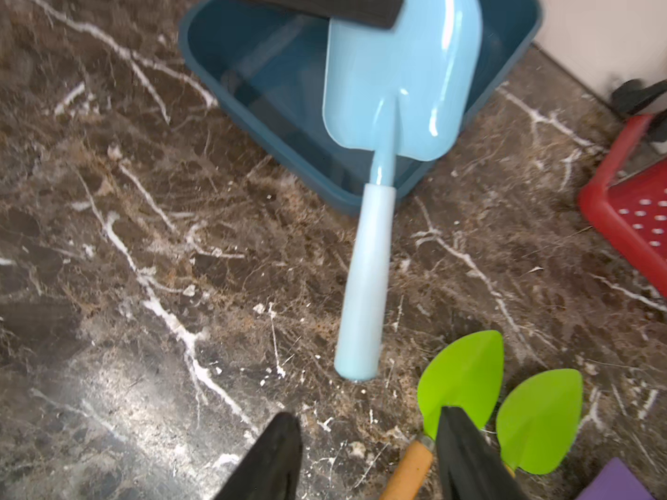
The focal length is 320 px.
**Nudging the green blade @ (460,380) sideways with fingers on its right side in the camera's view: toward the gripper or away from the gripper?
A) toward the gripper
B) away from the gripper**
A

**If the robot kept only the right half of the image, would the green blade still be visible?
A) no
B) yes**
B

